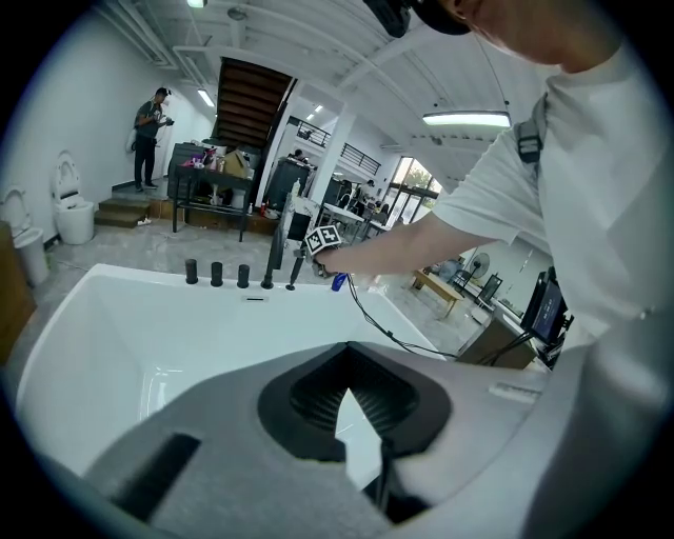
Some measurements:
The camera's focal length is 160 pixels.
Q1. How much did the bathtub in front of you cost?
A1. I can't tell the bathtub's price from what I see.

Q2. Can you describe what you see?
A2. A person in a white shirt reaches across a white bathtub with black fixtures in a large room, while another person stands in the background near some toilets and stairs.

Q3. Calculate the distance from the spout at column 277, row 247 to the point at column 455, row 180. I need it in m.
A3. 5.30

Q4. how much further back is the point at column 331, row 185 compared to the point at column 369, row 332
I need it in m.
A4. 2.27

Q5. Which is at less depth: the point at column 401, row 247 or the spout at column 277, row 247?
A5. point at column 401, row 247

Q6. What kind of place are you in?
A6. A large indoor room, like a showroom or workshop

